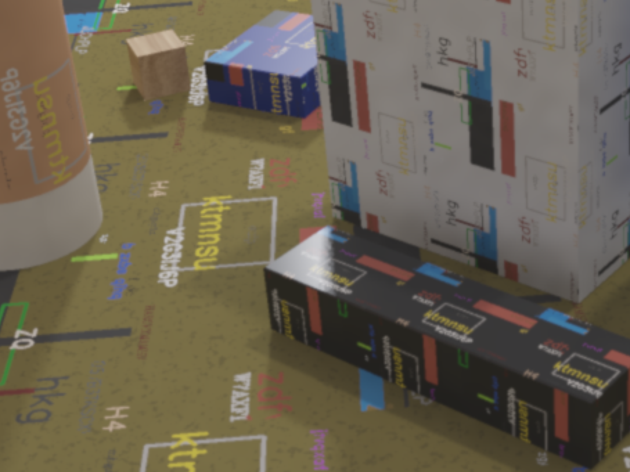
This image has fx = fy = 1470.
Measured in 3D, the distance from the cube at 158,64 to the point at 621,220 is 35.1 centimetres.
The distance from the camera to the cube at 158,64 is 94.6 centimetres.
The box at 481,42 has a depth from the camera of 67.7 centimetres.
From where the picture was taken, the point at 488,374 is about 62.4 centimetres away.
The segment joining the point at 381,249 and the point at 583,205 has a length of 9.8 centimetres.
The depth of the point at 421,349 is 64.7 centimetres.
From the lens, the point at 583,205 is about 68.7 centimetres away.
